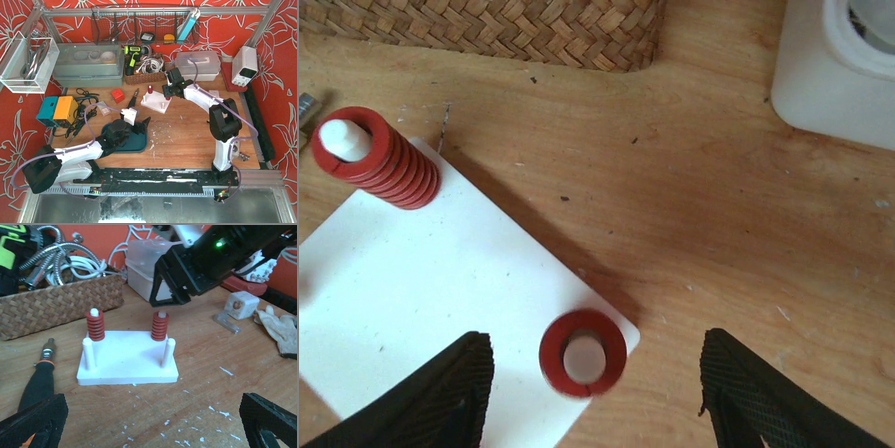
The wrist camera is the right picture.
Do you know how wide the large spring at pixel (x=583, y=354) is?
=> That'd be about 0.030 metres.
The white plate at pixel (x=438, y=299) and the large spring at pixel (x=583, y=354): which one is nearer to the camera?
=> The large spring, by the look of it.
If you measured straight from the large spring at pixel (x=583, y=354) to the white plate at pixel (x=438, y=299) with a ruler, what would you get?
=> Around 0.094 metres, point to point.
